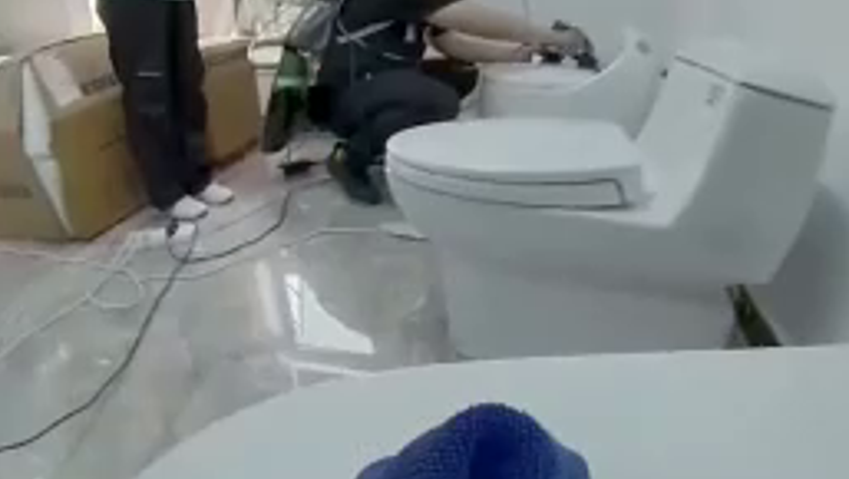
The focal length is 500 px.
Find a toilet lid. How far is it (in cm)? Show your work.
Location: (533, 163)
Edge pixels: (388, 163), (639, 163)
Size in pixels = 639 - 388 = 251 px
Real size ~ 42.8 cm
Distance = focal length * real size / size in pixels = 500 * 42.8 / 251 = 85.3 cm
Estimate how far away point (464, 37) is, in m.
1.804
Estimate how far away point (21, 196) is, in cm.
145.5
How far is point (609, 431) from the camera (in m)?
0.280
